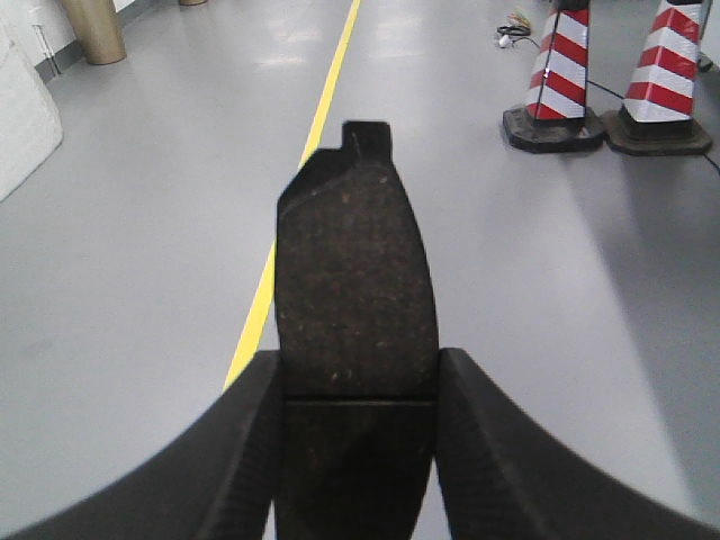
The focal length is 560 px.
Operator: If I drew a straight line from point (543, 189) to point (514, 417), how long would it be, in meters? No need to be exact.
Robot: Approximately 2.07 m
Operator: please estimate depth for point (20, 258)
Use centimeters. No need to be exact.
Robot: Approximately 194 cm
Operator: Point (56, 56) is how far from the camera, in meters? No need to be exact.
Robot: Approximately 3.42 m
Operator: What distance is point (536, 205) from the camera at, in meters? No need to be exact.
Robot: Approximately 1.97 m
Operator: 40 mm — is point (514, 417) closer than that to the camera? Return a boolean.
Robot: False
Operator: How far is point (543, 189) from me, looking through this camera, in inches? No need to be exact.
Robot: Approximately 81 in
